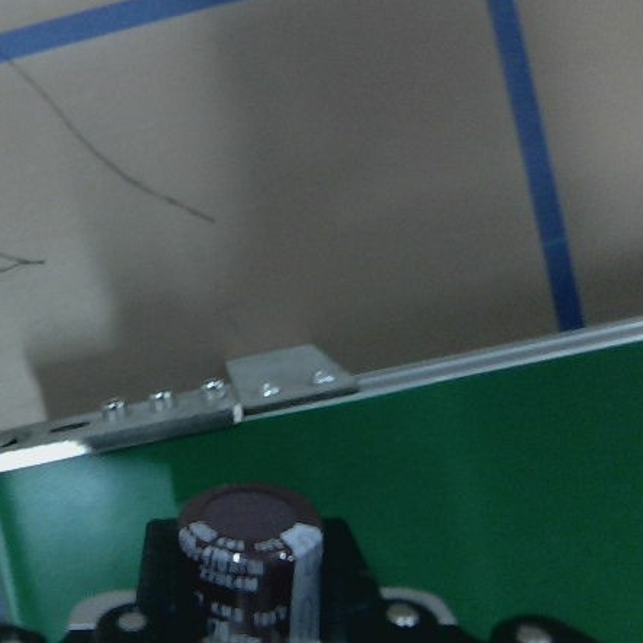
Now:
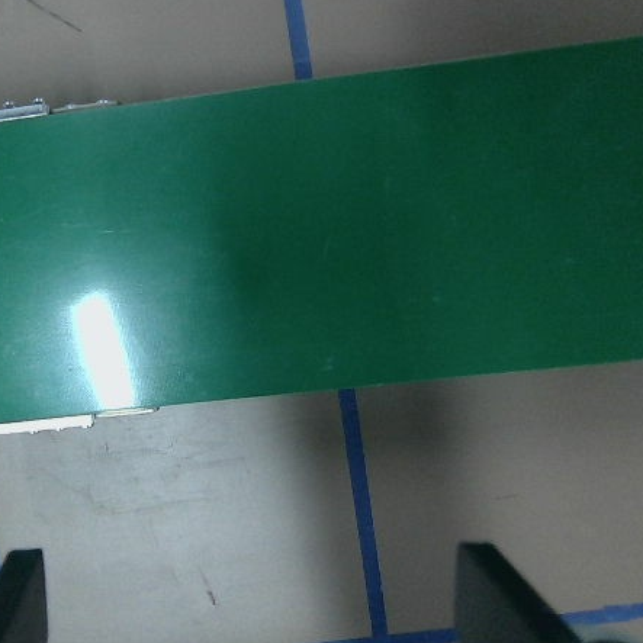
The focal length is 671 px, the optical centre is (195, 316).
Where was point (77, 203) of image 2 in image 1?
hidden
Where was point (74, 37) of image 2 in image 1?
[205, 232]
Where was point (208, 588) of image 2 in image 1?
out of view
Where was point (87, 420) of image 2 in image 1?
out of view
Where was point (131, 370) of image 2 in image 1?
out of view
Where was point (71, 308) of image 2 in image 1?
out of view
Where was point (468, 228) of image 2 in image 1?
out of view
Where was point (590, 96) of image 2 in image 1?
out of view
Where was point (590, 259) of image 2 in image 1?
out of view
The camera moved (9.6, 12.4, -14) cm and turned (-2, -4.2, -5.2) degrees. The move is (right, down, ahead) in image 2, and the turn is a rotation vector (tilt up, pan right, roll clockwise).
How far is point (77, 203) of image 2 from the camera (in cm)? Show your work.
Same point in image 1: hidden, so can't triangulate
Depth by eye ≈ 33.9 cm
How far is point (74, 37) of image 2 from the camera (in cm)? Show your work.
Same point in image 1: (205, 232)
Lens distortion: small
With the camera's turn undone = (205, 232) rotated by (2, 4.2, 5.2) degrees = (263, 211)
Shift in x = 263 − 74 = 189 px
Pixels from centre = 263 − 195 = 68 px
Depth = (focal length × move right − pixels from centre × move ahead) / shift = (671 × 9.6 − 68 × (-14)) / 189 = (6441.6 − (-952)) / 189 = 7393.6 / 189 = 39.1 cm
